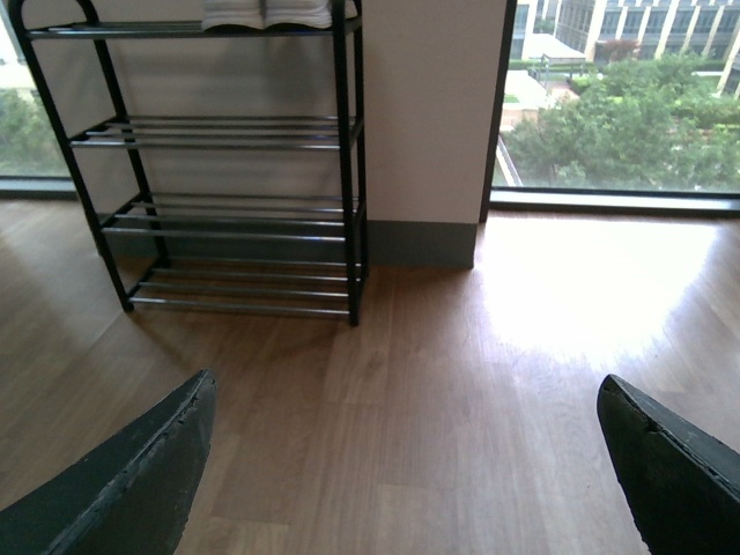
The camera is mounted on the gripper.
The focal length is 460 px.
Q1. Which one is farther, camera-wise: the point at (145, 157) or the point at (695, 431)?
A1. The point at (145, 157)

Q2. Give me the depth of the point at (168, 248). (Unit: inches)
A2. Approx. 43.7 inches

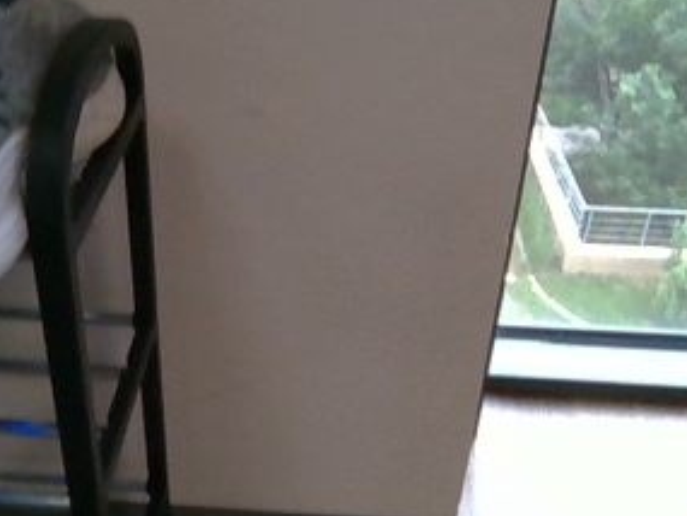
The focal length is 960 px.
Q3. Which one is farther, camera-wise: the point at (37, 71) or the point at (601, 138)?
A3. The point at (601, 138)

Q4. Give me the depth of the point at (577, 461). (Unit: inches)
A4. Approx. 42.2 inches

